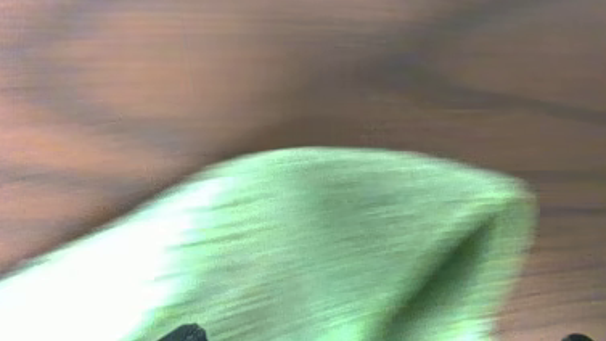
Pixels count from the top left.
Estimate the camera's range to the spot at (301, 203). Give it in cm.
15.3
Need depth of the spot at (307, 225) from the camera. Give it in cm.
15.3
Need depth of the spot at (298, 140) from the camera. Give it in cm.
15.7
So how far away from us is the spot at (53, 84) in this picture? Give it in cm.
15.9
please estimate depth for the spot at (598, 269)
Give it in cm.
15.3
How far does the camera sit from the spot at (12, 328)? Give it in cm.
15.1
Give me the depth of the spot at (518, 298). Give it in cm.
15.2
